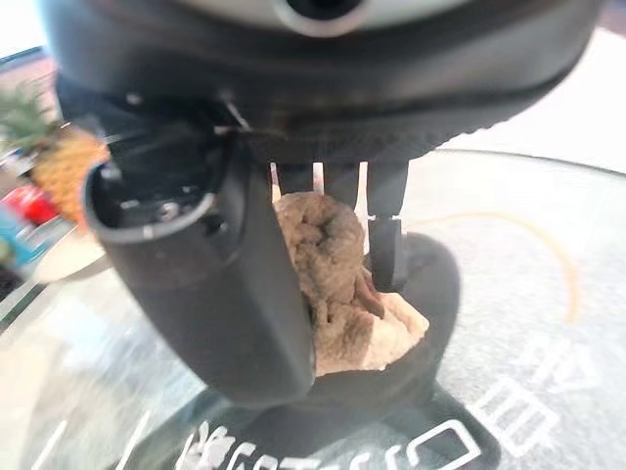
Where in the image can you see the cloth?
(336, 295)

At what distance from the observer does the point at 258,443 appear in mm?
148

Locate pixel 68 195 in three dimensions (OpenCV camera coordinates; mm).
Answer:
(-288, -54, 343)

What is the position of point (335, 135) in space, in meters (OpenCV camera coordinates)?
(0.004, -0.022, 0.062)

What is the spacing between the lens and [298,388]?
0.086 m

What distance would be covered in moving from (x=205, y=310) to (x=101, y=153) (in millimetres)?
408

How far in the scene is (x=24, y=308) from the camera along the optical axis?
0.429 metres

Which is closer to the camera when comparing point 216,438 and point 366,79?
point 366,79

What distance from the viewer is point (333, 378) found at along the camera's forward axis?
5.77 inches

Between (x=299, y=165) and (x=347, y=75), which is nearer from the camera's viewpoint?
(x=347, y=75)

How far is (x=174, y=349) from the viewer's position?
6.8cm

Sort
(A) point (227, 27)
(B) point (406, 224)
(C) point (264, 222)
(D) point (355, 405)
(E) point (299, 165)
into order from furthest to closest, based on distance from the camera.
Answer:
(B) point (406, 224), (D) point (355, 405), (E) point (299, 165), (C) point (264, 222), (A) point (227, 27)

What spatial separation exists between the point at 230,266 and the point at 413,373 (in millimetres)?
115

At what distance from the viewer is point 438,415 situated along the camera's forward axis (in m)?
0.123

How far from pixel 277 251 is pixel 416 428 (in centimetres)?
10.6

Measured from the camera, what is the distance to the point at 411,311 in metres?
0.143

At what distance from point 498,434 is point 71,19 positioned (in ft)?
0.527

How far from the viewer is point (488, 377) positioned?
4.98 inches
